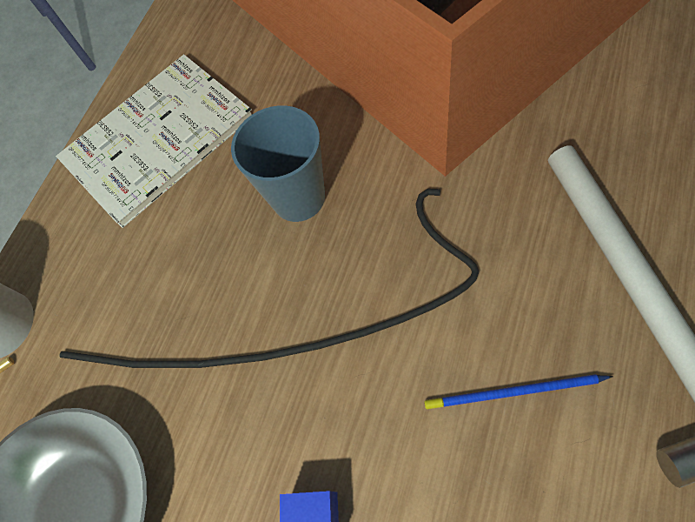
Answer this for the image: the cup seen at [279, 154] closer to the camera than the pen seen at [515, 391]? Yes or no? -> No.
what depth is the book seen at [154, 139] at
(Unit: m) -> 0.578 m.
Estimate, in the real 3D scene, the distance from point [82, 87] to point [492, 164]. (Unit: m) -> 1.763 m.
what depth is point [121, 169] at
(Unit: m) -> 0.568 m.
